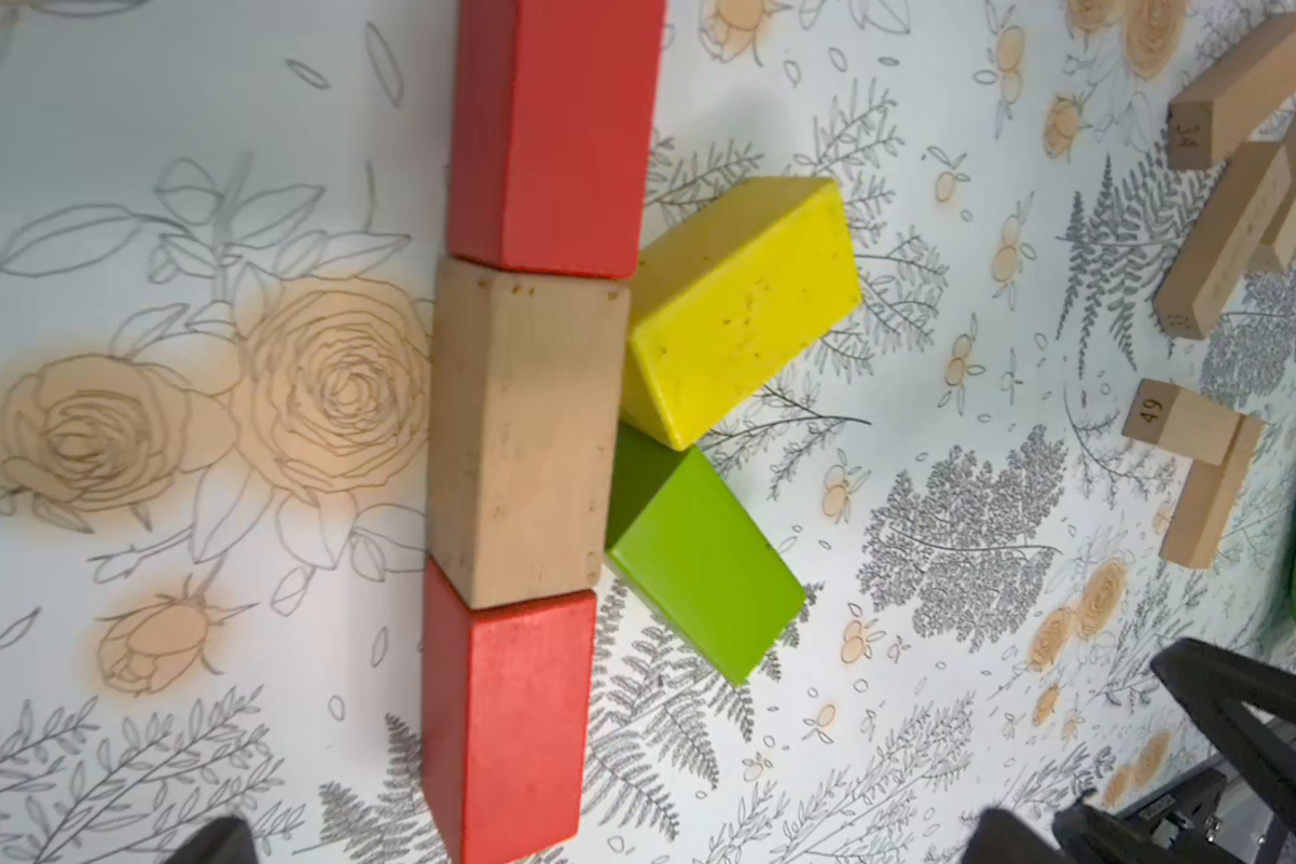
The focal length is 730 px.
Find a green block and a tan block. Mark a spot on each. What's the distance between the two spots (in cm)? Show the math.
Green block: at (698, 561), depth ≈ 16.5 cm
Tan block: at (521, 433), depth ≈ 13.3 cm
Difference across the image ≈ 4.6 cm
Depth difference = 16.5 - 13.3 = 3.2 cm
Distance = sqrt(difference across the image^2 + depth difference^2) = sqrt(4.6^2 + 3.2^2) = 5.6 cm
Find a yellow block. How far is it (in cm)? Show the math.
Position in the image: (741, 302)
Opposite edges: (624, 383), (842, 202)
Size in the image = sqrt((842 - 624)^2 + (383 - 202)^2) = 283 px
Physical size ≈ 6.1 cm
Depth = focal length * physical size / size in the image = 730 * 6.1 / 283 = 15.7 cm
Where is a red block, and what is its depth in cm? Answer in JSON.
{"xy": [557, 63], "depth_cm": 11.9}
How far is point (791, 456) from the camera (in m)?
0.21
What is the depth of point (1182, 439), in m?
0.32
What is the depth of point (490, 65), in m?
0.12
